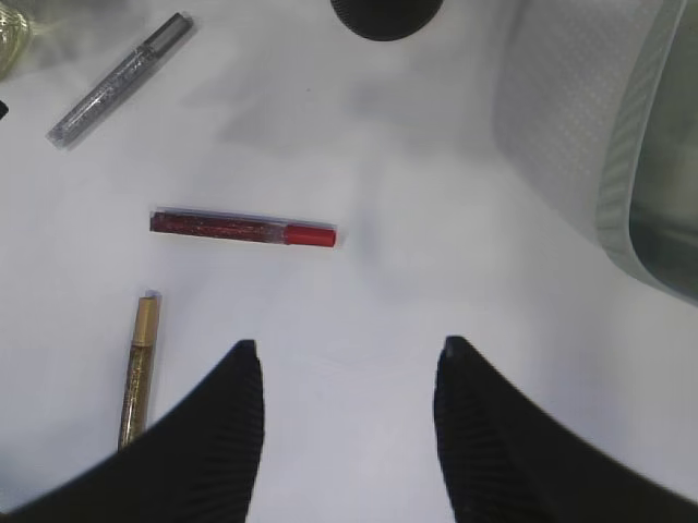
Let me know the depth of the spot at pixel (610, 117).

0.333 m.

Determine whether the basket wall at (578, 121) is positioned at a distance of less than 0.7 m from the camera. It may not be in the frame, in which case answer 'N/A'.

Yes.

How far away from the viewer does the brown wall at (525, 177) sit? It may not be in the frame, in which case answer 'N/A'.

N/A

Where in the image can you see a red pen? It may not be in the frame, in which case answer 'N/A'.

(242, 228)

